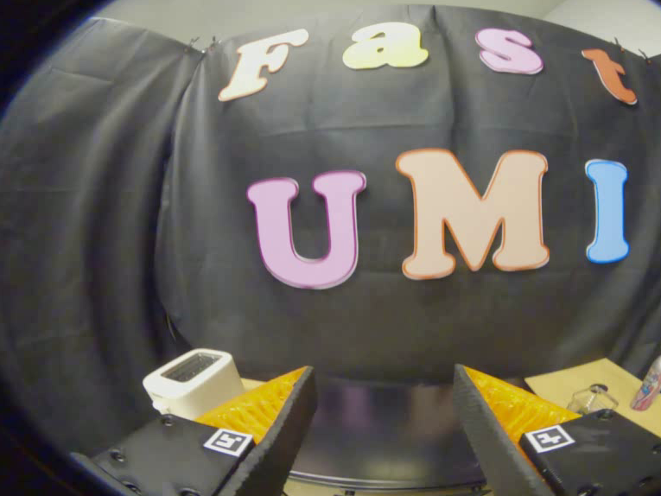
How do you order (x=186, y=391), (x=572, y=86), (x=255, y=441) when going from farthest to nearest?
(x=572, y=86), (x=186, y=391), (x=255, y=441)

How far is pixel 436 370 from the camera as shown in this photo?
61.0 centimetres

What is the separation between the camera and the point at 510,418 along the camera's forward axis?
0.225 ft

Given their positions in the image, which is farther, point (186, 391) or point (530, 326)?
point (530, 326)

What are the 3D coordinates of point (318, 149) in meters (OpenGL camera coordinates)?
(-0.038, 0.270, -0.643)

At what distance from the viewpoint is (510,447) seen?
0.050 m

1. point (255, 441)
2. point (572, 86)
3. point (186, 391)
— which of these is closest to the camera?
point (255, 441)

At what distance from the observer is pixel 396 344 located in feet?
2.064

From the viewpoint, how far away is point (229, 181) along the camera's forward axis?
0.717 m

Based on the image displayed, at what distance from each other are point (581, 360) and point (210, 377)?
0.936m

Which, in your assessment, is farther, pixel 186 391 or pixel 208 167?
pixel 208 167

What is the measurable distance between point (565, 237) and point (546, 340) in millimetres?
316

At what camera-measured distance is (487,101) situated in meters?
0.523

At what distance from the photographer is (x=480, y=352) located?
0.579 metres

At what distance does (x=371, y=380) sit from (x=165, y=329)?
700 millimetres

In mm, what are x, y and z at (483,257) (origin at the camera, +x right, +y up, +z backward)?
(334, -23, -559)

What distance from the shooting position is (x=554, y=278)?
51.9 cm

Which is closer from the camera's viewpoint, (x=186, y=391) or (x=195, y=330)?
(x=186, y=391)

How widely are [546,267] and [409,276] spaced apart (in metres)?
0.340

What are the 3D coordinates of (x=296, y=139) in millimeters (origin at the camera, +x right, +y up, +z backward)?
(-95, 307, -659)

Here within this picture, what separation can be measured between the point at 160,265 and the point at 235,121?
0.550m

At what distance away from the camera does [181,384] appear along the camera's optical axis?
1.308 ft

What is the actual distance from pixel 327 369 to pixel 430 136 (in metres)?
0.707
